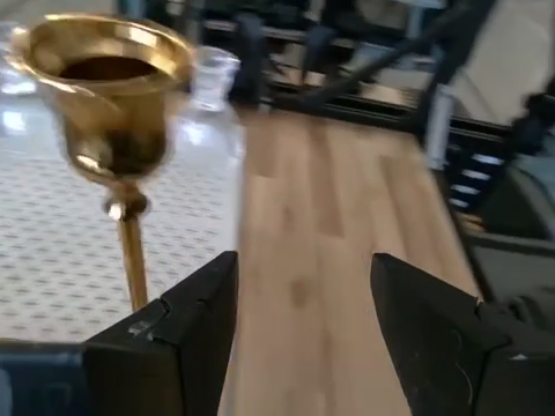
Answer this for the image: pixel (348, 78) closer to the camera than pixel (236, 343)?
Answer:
No
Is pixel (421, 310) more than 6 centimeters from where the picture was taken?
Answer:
Yes
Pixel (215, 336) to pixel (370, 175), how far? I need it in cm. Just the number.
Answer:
62.1
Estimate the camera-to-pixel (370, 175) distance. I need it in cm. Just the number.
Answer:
66.7
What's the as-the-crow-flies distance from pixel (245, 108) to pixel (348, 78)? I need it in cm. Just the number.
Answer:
20.9
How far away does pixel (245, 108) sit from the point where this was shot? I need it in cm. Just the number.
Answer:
74.3
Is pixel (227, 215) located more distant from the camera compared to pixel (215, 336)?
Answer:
Yes
